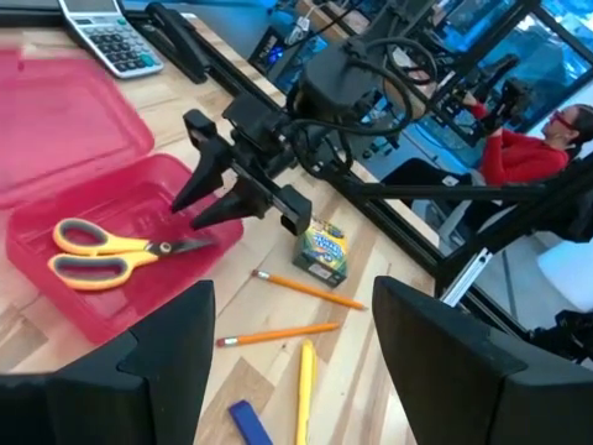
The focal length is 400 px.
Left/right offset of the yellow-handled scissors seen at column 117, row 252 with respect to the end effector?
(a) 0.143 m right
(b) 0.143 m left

b

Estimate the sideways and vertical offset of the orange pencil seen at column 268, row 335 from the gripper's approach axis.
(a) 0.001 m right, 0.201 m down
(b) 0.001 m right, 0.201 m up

a

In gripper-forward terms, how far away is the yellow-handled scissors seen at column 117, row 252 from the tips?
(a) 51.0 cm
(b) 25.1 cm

b

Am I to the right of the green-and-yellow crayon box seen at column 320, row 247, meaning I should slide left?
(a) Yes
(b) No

b

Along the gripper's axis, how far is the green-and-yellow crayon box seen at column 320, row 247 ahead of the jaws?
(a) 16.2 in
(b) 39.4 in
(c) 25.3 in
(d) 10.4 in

a

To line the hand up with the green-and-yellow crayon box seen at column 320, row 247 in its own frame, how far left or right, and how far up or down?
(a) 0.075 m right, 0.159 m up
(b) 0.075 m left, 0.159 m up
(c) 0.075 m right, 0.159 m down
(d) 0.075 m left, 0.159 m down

c

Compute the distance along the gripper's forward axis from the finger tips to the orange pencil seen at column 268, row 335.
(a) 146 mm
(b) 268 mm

b

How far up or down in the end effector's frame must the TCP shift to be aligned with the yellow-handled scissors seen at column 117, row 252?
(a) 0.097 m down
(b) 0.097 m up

a

